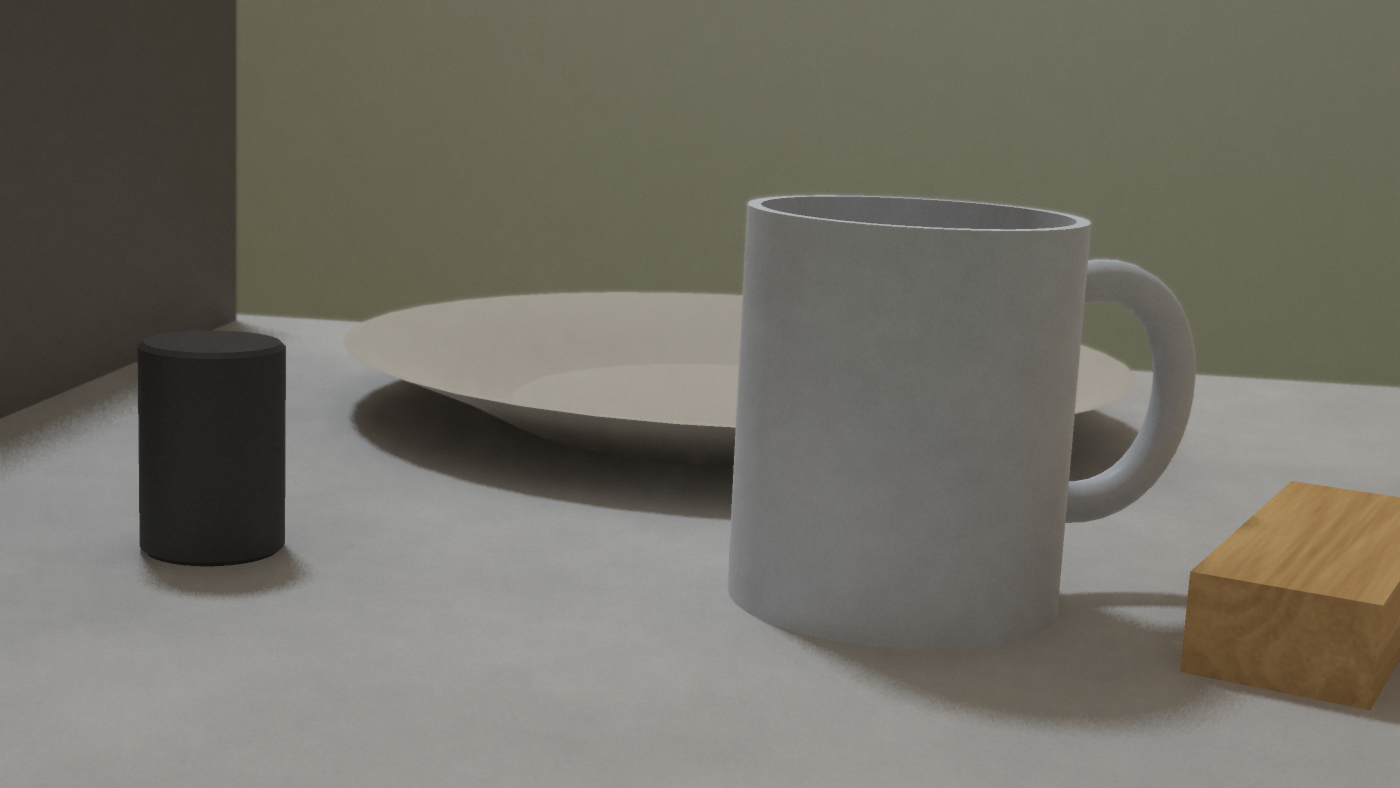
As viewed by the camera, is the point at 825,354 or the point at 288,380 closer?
the point at 825,354

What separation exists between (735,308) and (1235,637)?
383 millimetres

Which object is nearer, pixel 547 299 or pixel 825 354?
pixel 825 354

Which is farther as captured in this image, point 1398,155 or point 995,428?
point 1398,155

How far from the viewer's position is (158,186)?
27.04 inches

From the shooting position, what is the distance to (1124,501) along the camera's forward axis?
0.443m

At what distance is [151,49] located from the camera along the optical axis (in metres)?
0.672

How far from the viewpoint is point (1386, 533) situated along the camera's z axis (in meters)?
0.425

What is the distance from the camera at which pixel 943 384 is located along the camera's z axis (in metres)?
0.386

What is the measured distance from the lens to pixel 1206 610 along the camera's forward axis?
386 mm

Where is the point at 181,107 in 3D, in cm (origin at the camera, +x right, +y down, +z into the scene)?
(-19.6, -10.8, 70.4)

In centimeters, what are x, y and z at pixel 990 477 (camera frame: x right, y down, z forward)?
(6.1, 1.8, 39.3)

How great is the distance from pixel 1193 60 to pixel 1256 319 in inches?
16.83

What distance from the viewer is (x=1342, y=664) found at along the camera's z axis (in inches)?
14.72

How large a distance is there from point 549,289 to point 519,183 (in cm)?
19.8

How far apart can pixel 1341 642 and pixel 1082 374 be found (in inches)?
10.48

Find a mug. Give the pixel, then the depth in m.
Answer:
(926, 415), 0.387 m

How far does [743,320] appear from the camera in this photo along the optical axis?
416 millimetres
